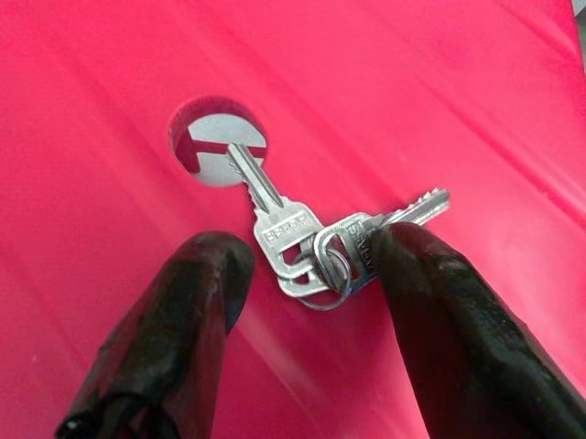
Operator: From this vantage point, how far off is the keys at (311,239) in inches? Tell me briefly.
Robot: Approximately 4 in.
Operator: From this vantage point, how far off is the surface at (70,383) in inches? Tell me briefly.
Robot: Approximately 4 in.
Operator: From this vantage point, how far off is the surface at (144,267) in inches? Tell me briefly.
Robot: Approximately 4 in.
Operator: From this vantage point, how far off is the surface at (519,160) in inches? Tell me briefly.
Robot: Approximately 5 in.
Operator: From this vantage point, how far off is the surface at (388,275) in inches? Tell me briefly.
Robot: Approximately 3 in.
